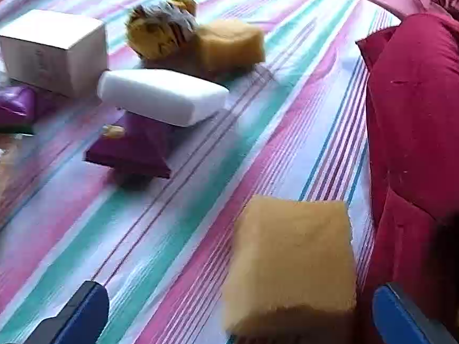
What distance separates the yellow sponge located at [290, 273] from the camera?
That's 0.142 meters.
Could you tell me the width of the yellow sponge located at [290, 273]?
That'd be about 0.060 meters.
